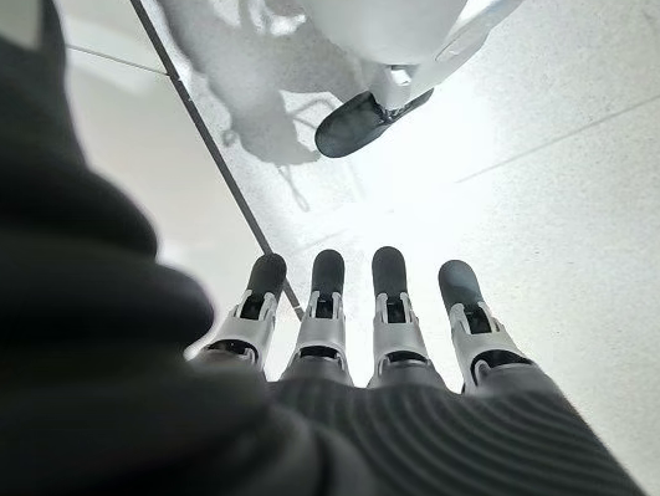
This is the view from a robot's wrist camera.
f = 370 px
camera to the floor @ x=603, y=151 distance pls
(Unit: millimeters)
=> Looks like 554 millimeters.
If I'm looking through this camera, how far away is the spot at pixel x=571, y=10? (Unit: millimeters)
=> The camera is 519 millimeters from the spot at pixel x=571, y=10.
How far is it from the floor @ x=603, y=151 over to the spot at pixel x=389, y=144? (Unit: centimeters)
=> Somewhere around 31.2 centimeters.
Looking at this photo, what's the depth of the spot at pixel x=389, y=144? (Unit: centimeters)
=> The camera is 55.3 centimeters from the spot at pixel x=389, y=144.
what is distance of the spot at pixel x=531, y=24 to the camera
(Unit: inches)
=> The camera is 20.6 inches from the spot at pixel x=531, y=24.
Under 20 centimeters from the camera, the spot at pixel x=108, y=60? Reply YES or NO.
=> NO
